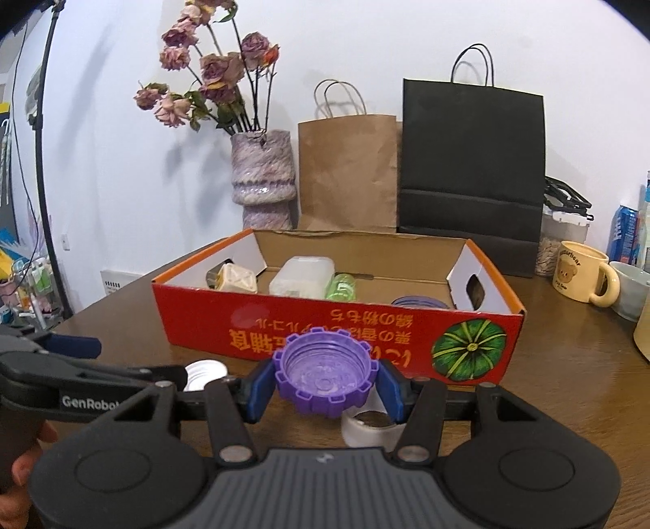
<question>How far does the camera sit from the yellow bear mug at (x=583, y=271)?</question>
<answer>About 342 millimetres.</answer>
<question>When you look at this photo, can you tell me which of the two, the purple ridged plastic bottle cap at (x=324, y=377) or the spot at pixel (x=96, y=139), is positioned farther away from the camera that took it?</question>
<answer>It's the spot at pixel (x=96, y=139).</answer>
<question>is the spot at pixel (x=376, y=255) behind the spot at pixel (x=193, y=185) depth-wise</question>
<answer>No</answer>
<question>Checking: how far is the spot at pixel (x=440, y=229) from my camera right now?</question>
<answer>I'd say 482 millimetres.</answer>
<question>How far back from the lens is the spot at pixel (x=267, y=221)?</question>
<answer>Estimated at 596 millimetres.</answer>
